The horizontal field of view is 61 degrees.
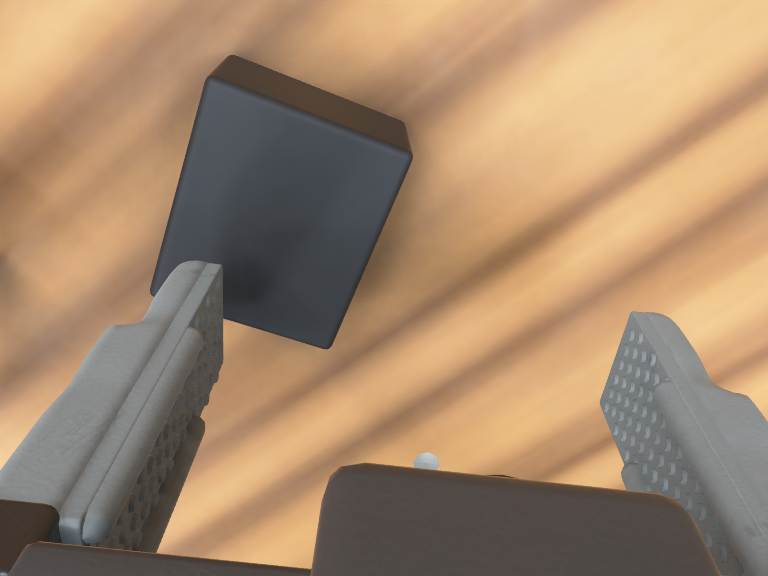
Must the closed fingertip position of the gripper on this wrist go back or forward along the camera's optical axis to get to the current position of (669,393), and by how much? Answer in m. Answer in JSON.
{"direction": "back", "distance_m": 0.032}

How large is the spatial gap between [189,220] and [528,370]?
0.12m

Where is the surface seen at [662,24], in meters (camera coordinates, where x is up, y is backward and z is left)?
(0.068, -0.169, -0.072)

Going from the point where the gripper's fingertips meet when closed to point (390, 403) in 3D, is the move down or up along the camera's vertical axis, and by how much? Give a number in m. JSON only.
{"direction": "down", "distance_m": 0.028}

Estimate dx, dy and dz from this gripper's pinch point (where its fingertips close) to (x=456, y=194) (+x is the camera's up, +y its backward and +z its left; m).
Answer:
(0.039, -0.031, -0.012)

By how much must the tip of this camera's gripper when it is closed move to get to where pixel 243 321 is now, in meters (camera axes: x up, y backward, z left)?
(0.003, -0.014, 0.046)

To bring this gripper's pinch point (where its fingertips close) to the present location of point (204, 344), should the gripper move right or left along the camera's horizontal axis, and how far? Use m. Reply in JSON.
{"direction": "left", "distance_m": 0.048}

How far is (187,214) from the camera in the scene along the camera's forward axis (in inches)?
6.18

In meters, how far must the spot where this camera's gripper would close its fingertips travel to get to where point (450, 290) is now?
0.05

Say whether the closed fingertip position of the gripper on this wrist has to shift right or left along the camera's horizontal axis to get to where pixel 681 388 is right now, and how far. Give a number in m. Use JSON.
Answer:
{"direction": "right", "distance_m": 0.049}

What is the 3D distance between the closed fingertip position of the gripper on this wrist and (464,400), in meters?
0.08

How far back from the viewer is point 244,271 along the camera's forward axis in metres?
0.17

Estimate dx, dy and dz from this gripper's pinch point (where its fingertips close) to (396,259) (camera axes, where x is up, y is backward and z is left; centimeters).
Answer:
(2.0, -4.1, 0.5)

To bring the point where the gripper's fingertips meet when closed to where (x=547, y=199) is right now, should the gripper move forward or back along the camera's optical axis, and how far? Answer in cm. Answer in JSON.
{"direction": "forward", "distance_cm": 3.3}

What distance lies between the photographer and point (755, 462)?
0.11 m

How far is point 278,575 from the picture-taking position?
6.9cm

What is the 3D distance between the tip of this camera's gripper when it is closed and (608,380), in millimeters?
48

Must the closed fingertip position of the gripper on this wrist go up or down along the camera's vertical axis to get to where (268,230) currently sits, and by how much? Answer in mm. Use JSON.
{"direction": "up", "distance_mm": 26}

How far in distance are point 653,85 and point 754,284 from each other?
0.253 ft
